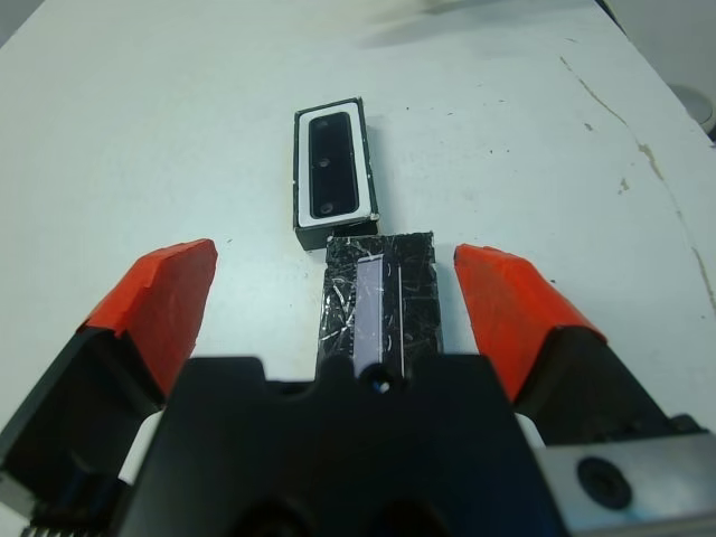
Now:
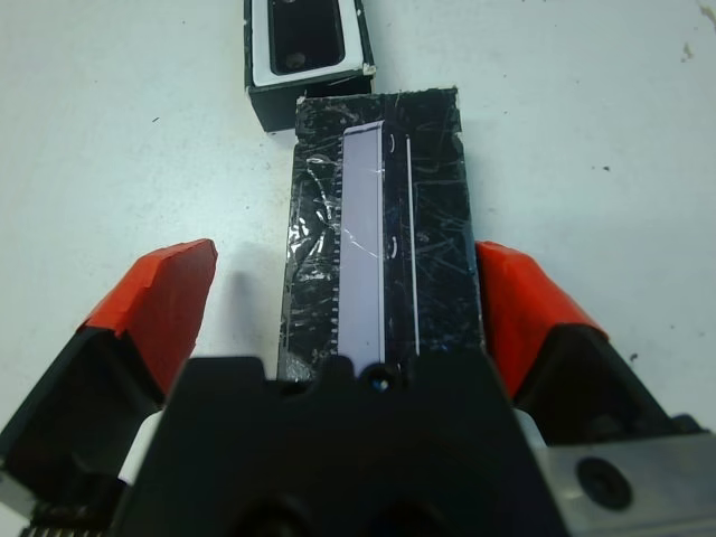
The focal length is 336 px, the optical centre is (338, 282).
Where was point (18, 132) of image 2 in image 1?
[130, 246]
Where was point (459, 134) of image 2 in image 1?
[433, 265]
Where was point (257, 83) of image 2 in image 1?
[301, 224]
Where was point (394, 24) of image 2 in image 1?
[397, 173]
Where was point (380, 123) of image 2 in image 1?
[381, 255]
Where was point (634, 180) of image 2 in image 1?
[575, 289]
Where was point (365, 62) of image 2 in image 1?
[372, 211]
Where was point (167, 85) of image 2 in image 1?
[238, 216]
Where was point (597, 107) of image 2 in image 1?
[546, 234]
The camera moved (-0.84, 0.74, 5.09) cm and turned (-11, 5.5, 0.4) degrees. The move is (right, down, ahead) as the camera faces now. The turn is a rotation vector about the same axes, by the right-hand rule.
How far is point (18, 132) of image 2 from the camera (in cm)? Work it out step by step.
In image 1: (130, 246)
Lens distortion: too large to triangulate
Estimated depth ≈ 16.9 cm
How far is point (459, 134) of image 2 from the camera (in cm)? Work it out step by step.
In image 1: (433, 265)
Lens distortion: small
Without the rotation = (433, 265) rotated by (11, -5.5, -0.4) degrees = (401, 199)
Disparity in y = 199 - 134 = 65 px
Pixels from centre = 199 - 282 = -83 px
Depth = (focal length · move down - pixels from centre · move ahead) / disparity = (336 · 0.74 - (-83) · 5.09) / 65 = (248.64 - (-422.47)) / 65 = 671.11 / 65 = 10.3 cm
